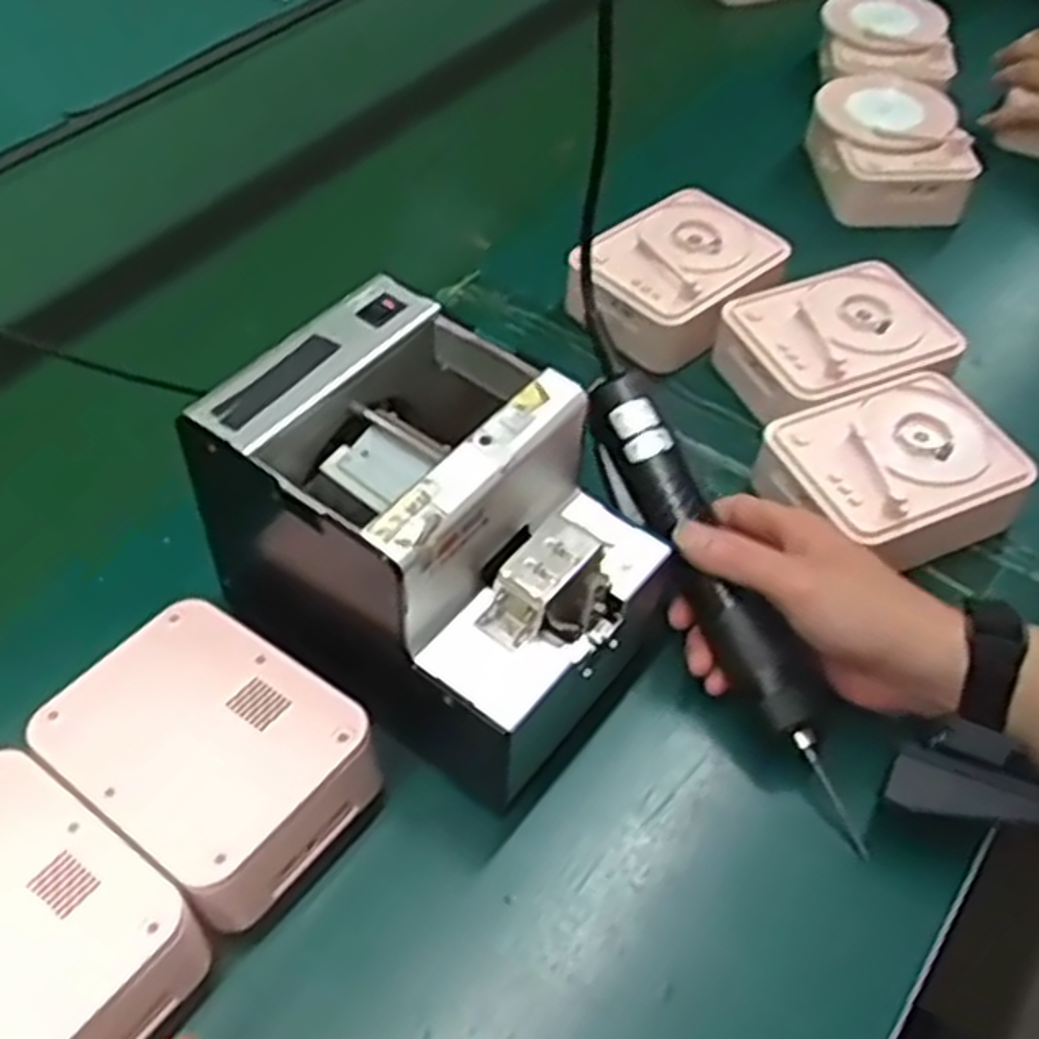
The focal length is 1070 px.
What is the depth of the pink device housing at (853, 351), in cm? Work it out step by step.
Endpoints: (716, 370), (937, 308)
Actual size ≈ 14.3 cm
Apparent size = √((937 - 716)² + (370 - 308)²) = 230 px
Distance from the camera = focal length × actual size / apparent size = 1070 × 14.3 / 230 = 66.5 cm
